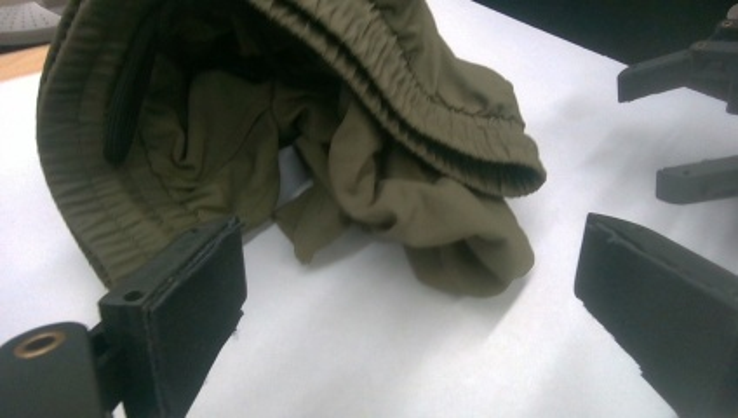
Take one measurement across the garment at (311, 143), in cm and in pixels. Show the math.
Actual size: about 21.9 cm
Edge pixels: (37, 136), (536, 150)
Apparent size = sqrt((536 - 37)^2 + (150 - 136)^2) = 499 px
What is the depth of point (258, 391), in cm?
15.8
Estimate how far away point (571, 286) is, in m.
0.205
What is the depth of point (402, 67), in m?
0.173
